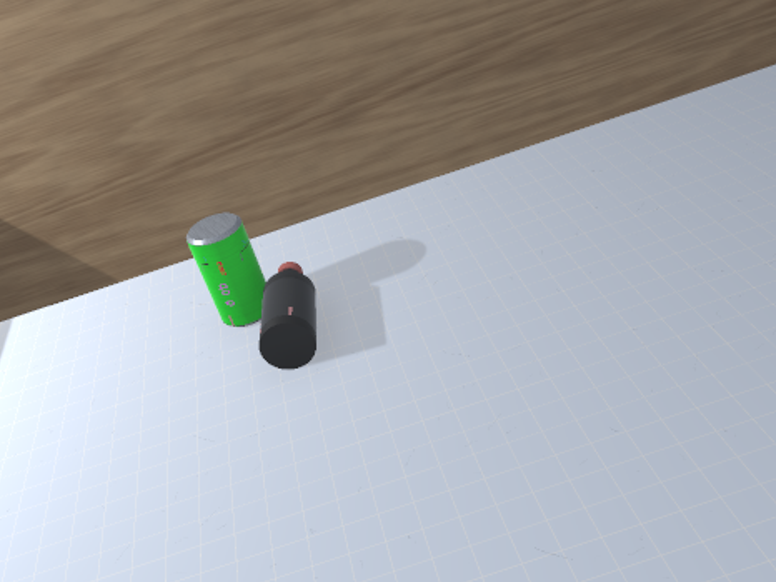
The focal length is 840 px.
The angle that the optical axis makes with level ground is 32°.
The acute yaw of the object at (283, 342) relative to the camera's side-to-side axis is 85°.
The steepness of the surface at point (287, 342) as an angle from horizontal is 90°.
